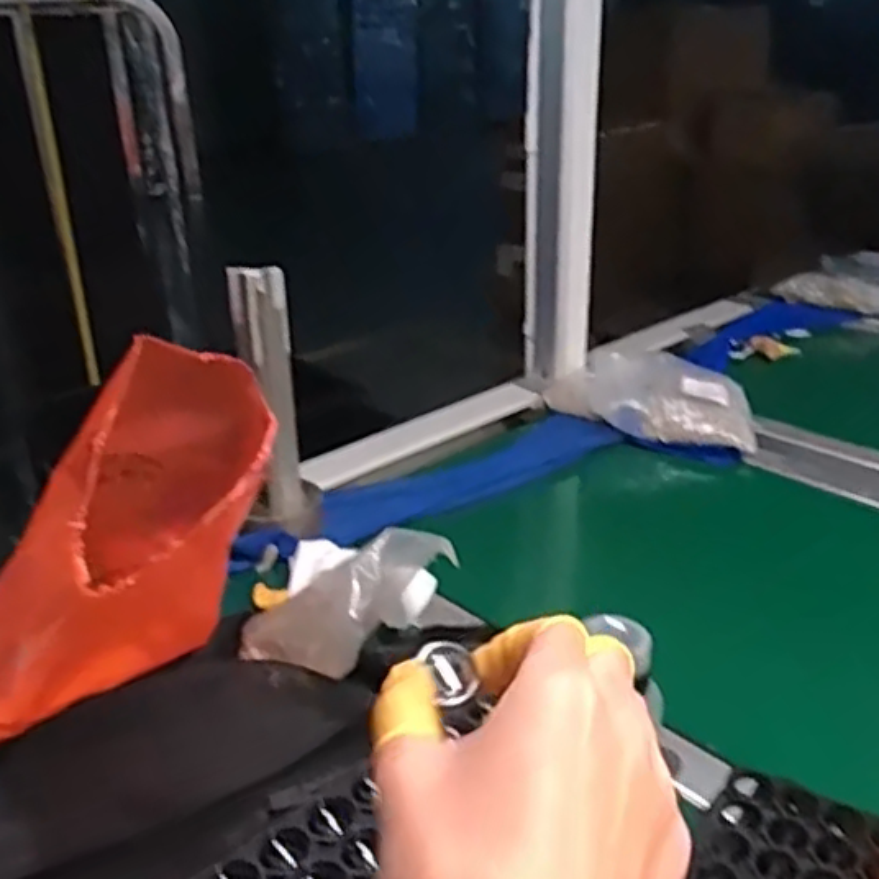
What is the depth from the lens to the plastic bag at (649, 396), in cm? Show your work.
Opposite edges: (543, 391), (753, 417)
True size across the view ≈ 25.3 cm
Size in pixels = √((753 − 543)² + (417 − 391)²) = 212 px
Focal length ≈ 910 px
Distance from the camera = focal length × true size / size in pixels = 910 × 25.3 / 212 = 108.6 cm
